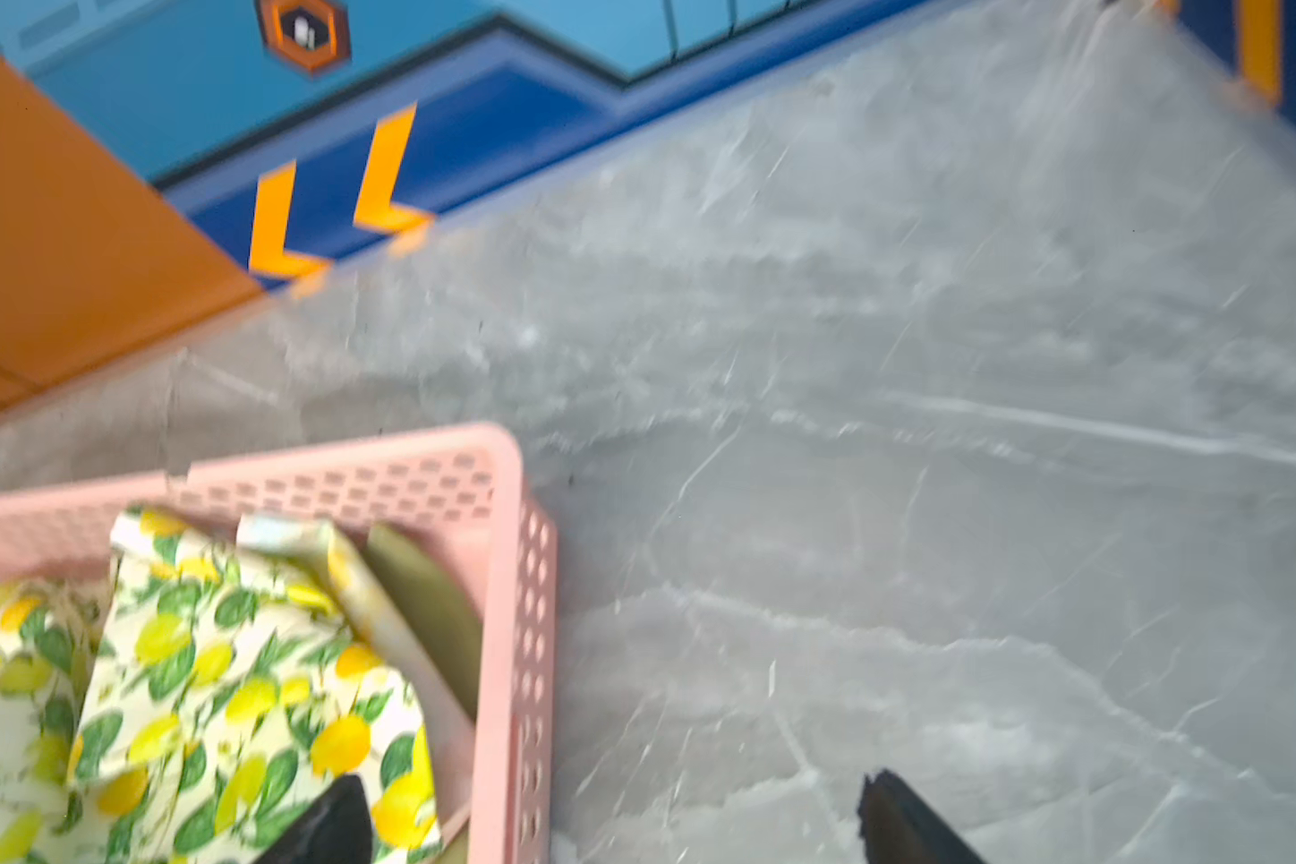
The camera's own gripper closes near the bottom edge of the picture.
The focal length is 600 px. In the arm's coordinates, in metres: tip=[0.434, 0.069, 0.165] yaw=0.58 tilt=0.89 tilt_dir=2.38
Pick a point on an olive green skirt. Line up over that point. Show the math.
Olive green skirt: pixel (427, 611)
Where the gripper would land: (727, 768)
Error right in the picture ≈ -0.134 m
Error up in the picture ≈ 0.059 m
Picture right, in the arm's axes = (cos(yaw), sin(yaw)) = (cos(0.58), sin(0.58)) = (0.836, 0.548)
Picture up, in the arm's axes = (-sin(yaw), cos(yaw)) = (-0.548, 0.836)
Move = error right × picture right + error up × picture up = -0.134 × (0.836, 0.548) + 0.059 × (-0.548, 0.836) = (-0.144, -0.024) m
Goal = tip + move = (0.434, 0.069) + (-0.144, -0.024) = (0.290, 0.045) m
Distance to move = √((-0.144)² + (-0.024)²) = 0.146 m
Lined up before moving (within 0.02 m)? 0.146 ≥ 0.02, so no
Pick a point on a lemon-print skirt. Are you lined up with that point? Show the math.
Lemon-print skirt: pixel (194, 705)
Where the gripper would land: (727, 768)
Error right in the picture ≈ -0.207 m
Error up in the picture ≈ 0.020 m
Picture right, in the arm's axes = (cos(yaw), sin(yaw)) = (cos(0.58), sin(0.58)) = (0.836, 0.548)
Picture up, in the arm's axes = (-sin(yaw), cos(yaw)) = (-0.548, 0.836)
Move = error right × picture right + error up × picture up = -0.207 × (0.836, 0.548) + 0.020 × (-0.548, 0.836) = (-0.184, -0.097) m
Goal = tip + move = (0.434, 0.069) + (-0.184, -0.097) = (0.250, -0.028) m
Distance to move = √((-0.184)² + (-0.097)²) = 0.208 m
Lined up (within 0.02 m)? 0.208 ≥ 0.02, so no
